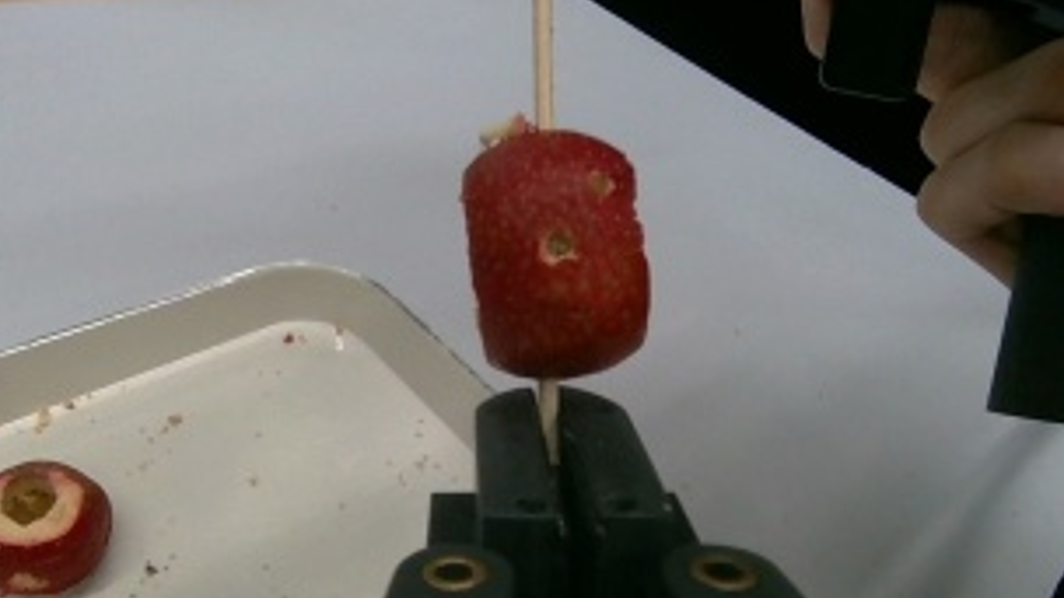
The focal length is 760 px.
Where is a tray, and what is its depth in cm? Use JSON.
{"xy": [260, 400], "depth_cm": 21.5}
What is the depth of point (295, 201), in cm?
29.0
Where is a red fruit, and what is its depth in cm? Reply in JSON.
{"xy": [36, 522], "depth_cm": 15.7}
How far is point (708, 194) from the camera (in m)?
0.368
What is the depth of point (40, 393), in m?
0.196
